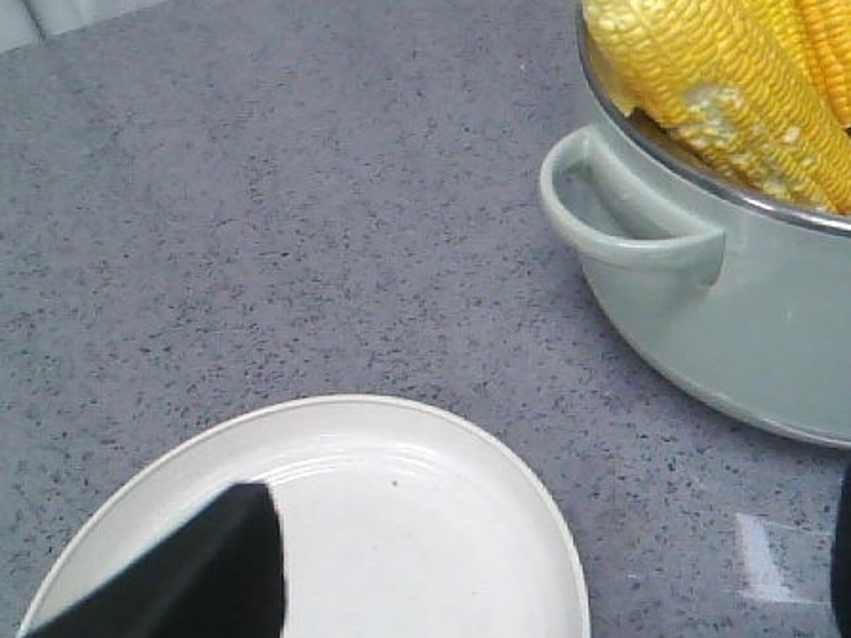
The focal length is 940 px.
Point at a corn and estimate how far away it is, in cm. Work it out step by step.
Location: (695, 59)
Edges: (647, 109), (748, 15)
Apparent size = sqrt((748 - 647)**2 + (109 - 15)**2) = 138 px
Actual size ~ 4.5 cm
Depth = focal length * actual size / apparent size = 940 * 4.5 / 138 = 30.7 cm
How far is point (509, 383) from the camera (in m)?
0.422
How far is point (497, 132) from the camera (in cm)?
54.1
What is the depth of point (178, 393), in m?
0.427
